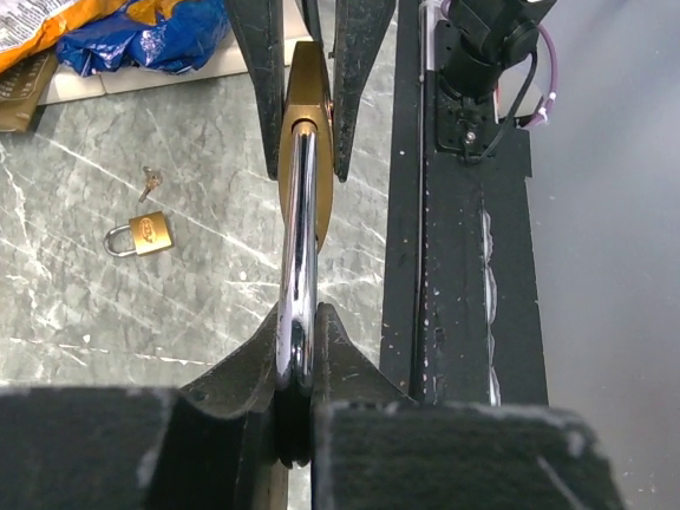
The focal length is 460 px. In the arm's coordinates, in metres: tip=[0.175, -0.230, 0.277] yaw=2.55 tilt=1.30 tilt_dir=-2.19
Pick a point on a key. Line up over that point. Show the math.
Key: pixel (154, 176)
Going straight down, the gripper lands at: (308, 314)
Gap right in the image ≈ -0.142 m
Gap up in the image ≈ 0.214 m
Image right, in the arm's axes = (cos(yaw), sin(yaw)) = (cos(2.55), sin(2.55)) = (-0.830, 0.558)
Image up, in the arm's axes = (-sin(yaw), cos(yaw)) = (-0.558, -0.830)
Move = gap right * image right + gap up * image up = -0.142 * (-0.830, 0.558) + 0.214 * (-0.558, -0.830) = (-0.002, -0.257) m
Target = tip + move = (0.175, -0.230) + (-0.002, -0.257) = (0.173, -0.487) m
Length of the move = sqrt((-0.002)^2 + (-0.257)^2) = 0.257 m
Lined up to begin with (within 0.02 m)? 0.257 >= 0.02, so no
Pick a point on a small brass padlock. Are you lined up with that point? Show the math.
Small brass padlock: pixel (148, 229)
Going straight down, the gripper lands at: (308, 314)
Gap right in the image ≈ -0.135 m
Gap up in the image ≈ 0.150 m
Image right, in the arm's axes = (cos(yaw), sin(yaw)) = (cos(2.55), sin(2.55)) = (-0.830, 0.558)
Image up, in the arm's axes = (-sin(yaw), cos(yaw)) = (-0.558, -0.830)
Move = gap right * image right + gap up * image up = -0.135 * (-0.830, 0.558) + 0.150 * (-0.558, -0.830) = (0.028, -0.200) m
Target = tip + move = (0.175, -0.230) + (0.028, -0.200) = (0.203, -0.430) m
Length of the move = sqrt(0.028^2 + (-0.200)^2) = 0.202 m
Lined up (within 0.02 m)? 0.202 >= 0.02, so no
